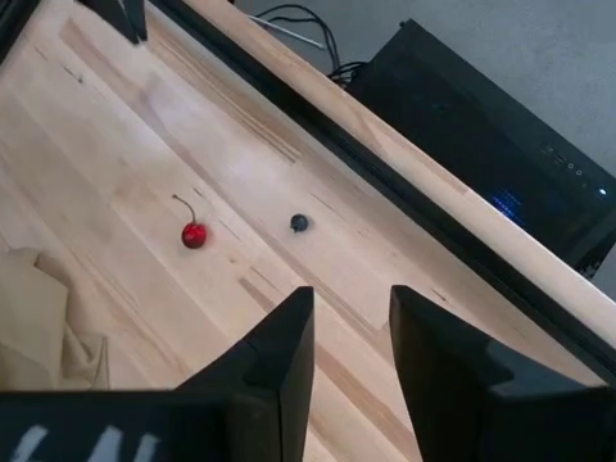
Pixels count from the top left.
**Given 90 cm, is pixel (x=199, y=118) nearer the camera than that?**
Yes

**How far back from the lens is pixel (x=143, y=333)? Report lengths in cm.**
40.1

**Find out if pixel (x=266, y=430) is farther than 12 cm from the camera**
No

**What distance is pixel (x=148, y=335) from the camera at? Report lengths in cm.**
39.9

